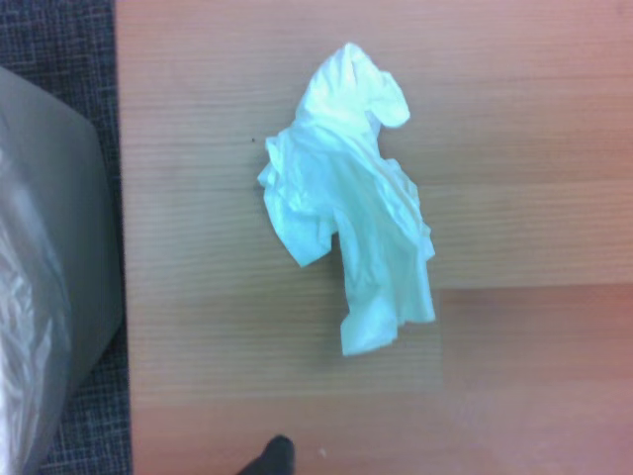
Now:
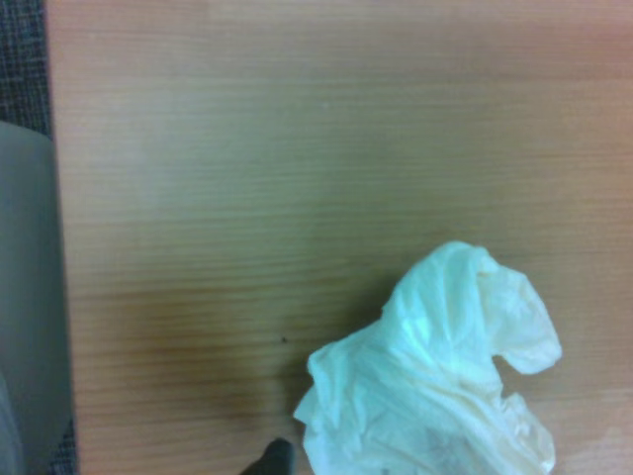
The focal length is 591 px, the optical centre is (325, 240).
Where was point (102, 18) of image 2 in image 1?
out of view
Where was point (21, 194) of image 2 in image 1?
[68, 139]
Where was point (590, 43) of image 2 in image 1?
out of view
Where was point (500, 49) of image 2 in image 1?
out of view
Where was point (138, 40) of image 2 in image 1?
out of view
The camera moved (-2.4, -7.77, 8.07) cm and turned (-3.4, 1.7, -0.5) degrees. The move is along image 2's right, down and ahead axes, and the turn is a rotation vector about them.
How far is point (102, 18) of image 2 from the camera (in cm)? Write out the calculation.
Match in image 1: out of view, so can't triangulate
Depth by eye ≈ 14.1 cm
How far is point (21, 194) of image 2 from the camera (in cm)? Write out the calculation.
Match in image 1: (68, 139)
Lens distortion: small
Without the rotation = (68, 139) rotated by (3.4, -1.7, 0.5) degrees = (45, 98)
Disparity in y = 98 - 194 = -96 px
Pixels from centre = 98 - 240 = -142 px
Depth = (focal length × move down - pixels from centre × move ahead) / disparity = (591 × (-7.77) - (-142) × 8.07) / (-96) = (-4592.07 - (-1145.94)) / (-96) = -3446.13 / (-96) = 35.9 cm
